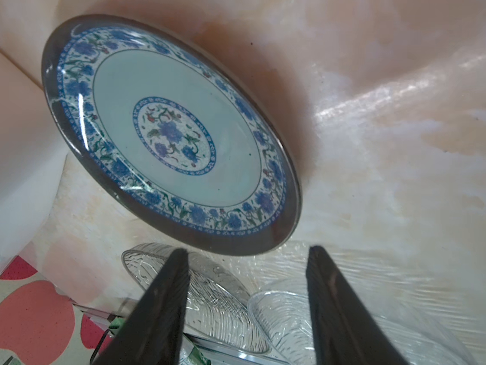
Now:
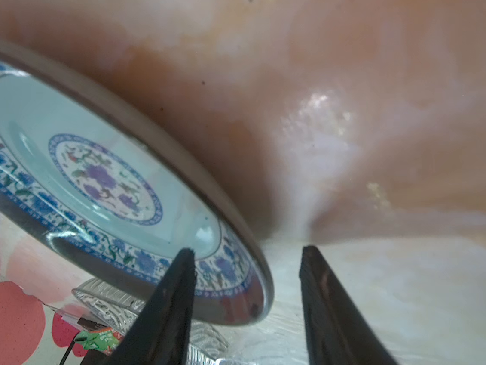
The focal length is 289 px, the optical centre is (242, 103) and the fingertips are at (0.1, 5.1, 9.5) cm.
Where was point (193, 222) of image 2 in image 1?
[239, 163]
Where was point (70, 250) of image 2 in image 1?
[137, 208]
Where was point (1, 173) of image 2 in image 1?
[92, 141]
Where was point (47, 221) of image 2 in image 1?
[122, 182]
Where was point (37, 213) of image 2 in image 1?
[114, 176]
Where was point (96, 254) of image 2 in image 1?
[158, 210]
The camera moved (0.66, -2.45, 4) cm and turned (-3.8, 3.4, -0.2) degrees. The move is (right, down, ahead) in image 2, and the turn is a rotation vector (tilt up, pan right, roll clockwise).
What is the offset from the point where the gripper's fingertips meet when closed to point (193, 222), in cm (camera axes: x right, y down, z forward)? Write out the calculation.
In image 1: (239, 163)
Lens distortion: small
Corrected for the turn = (239, 163) rotated by (3.8, -3.4, 0.2) degrees = (222, 143)
Parallax in y = 143 − 222 = -79 px
Pixels from centre = 143 − 103 = 40 px
Depth = (focal length × move down − pixels from centre × move ahead) / parallax = (289 × (-2.45) − 40 × 4) / (-79) = (-708.05 − 160) / (-79) = -868.05 / (-79) = 11.0 cm
Right of the camera ≈ -1.9 cm
Down from the camera ≈ 4.2 cm
From the fingertips = (right, down, depth) − fingertips = (-1.9, 4.2, 11.0) − (0.1, 5.1, 9.5) = (-2.0, -0.9, 1.5) cm
Between the fingers? no
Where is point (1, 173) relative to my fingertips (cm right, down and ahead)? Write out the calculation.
In image 1: (92, 141)
Lens distortion: small
Corrected for the turn = (92, 141) rotated by (3.8, -3.4, 0.2) degrees = (70, 122)
Parallax in x = 70 − 1 = 69 px
Pixels from centre = 70 − 242 = -172 px
Depth = (focal length × move right − pixels from centre × move ahead) / parallax = (289 × 0.66 − (-172) × 4) / 69 = (190.74 − (-688)) / 69 = 878.74 / 69 = 12.7 cm
Right of the camera ≈ -10.6 cm
Down from the camera ≈ 2.9 cm
From the fingertips = (right, down, depth) − fingertips = (-10.6, 2.9, 12.7) − (0.1, 5.1, 9.5) = (-10.7, -2.2, 3.2) cm
Between the fingers? no
